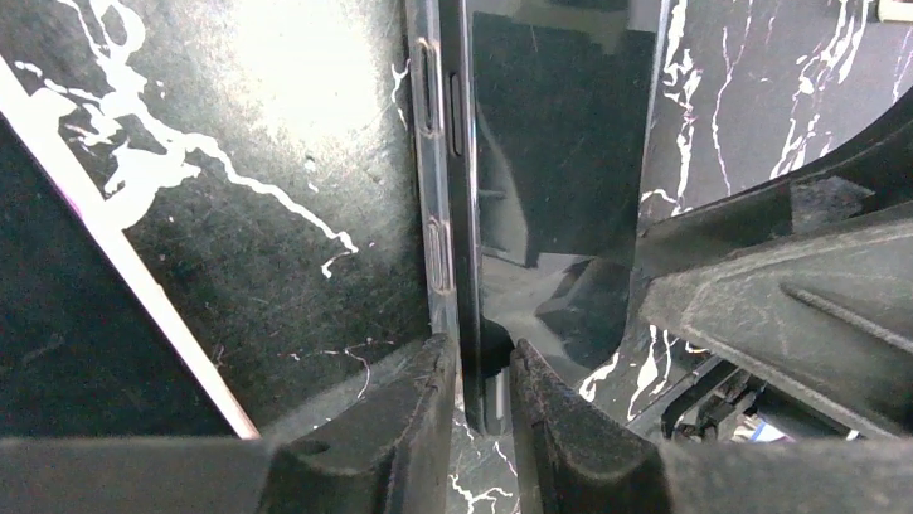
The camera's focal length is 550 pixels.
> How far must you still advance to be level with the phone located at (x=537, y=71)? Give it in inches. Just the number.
1.4
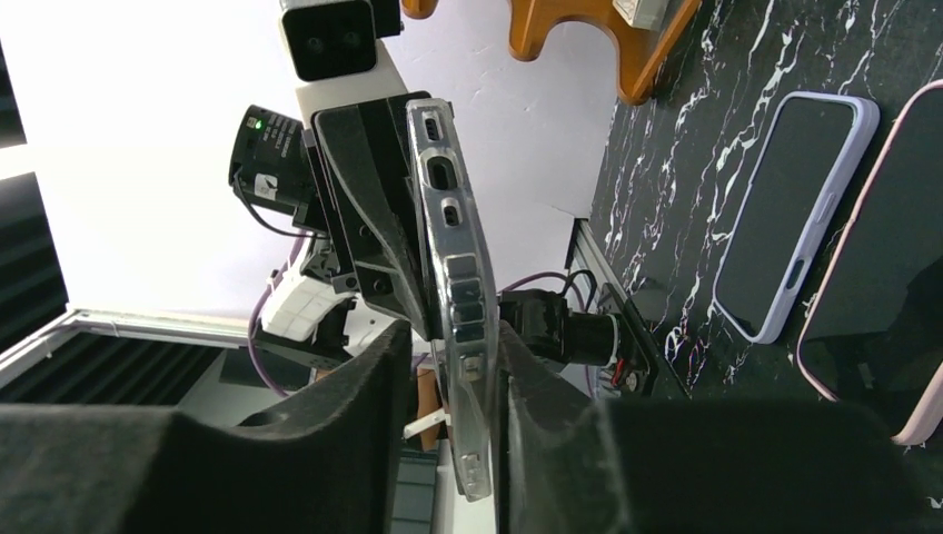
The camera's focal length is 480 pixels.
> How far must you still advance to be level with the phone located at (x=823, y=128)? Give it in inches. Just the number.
5.9
